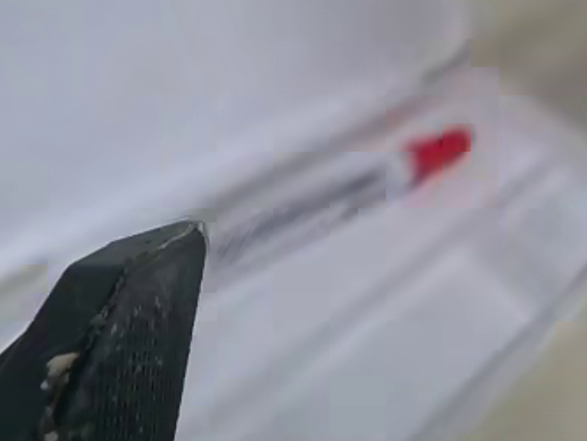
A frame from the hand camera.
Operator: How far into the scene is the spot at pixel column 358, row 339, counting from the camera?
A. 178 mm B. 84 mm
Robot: A
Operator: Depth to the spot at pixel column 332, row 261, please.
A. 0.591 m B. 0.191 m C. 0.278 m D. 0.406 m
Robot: B
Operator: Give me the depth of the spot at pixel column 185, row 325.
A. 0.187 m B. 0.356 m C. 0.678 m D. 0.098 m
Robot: D
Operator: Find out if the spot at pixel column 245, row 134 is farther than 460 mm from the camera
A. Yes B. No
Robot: B
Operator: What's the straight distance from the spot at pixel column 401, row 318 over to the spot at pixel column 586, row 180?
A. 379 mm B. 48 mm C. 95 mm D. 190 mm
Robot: C
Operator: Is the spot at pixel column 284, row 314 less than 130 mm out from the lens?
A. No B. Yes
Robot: A
